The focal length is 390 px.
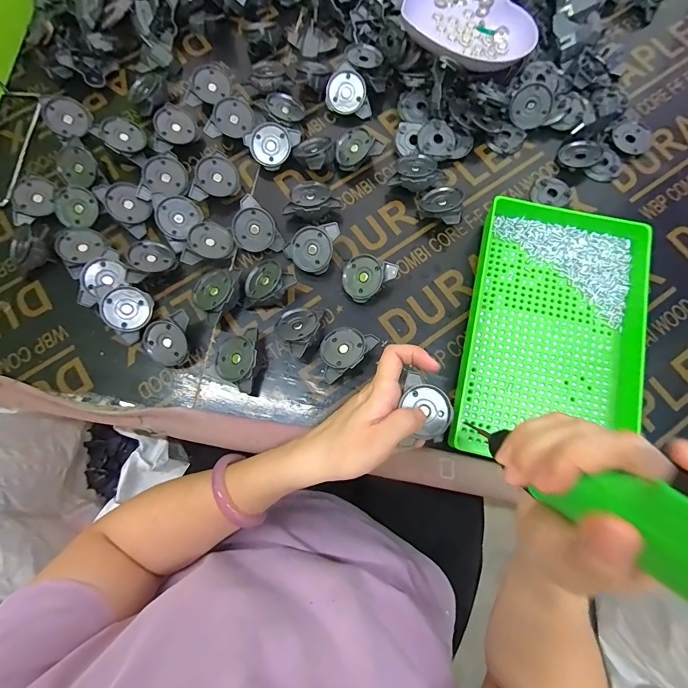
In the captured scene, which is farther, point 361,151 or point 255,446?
point 361,151

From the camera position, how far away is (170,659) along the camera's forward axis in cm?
23.3

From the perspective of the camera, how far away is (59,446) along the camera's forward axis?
28.89 inches

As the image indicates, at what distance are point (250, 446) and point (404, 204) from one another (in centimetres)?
29.4

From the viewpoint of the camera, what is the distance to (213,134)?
426 mm

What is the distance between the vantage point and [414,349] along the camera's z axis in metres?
0.32

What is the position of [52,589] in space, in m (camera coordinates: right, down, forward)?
(-0.211, 0.177, 0.282)

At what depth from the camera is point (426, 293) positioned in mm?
396

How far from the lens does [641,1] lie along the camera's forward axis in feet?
1.50

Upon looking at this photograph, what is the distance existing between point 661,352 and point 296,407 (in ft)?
1.17

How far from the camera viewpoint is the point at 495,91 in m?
0.41

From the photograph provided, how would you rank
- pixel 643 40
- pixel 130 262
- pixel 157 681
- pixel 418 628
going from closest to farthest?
pixel 157 681
pixel 418 628
pixel 130 262
pixel 643 40

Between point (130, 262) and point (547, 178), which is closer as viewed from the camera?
point (130, 262)

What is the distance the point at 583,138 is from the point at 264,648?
556mm

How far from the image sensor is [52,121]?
1.364ft

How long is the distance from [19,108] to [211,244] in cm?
30.6

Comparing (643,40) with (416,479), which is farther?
(643,40)

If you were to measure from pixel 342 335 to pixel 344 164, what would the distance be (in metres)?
0.19

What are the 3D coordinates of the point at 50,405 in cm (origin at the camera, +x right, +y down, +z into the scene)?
(-27.4, 5.7, 36.4)

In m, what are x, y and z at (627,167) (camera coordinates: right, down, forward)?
(0.306, -0.191, 0.420)

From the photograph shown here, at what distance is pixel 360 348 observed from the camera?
362 mm

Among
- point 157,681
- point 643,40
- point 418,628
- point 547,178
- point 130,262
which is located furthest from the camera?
point 643,40

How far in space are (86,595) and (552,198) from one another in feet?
1.80
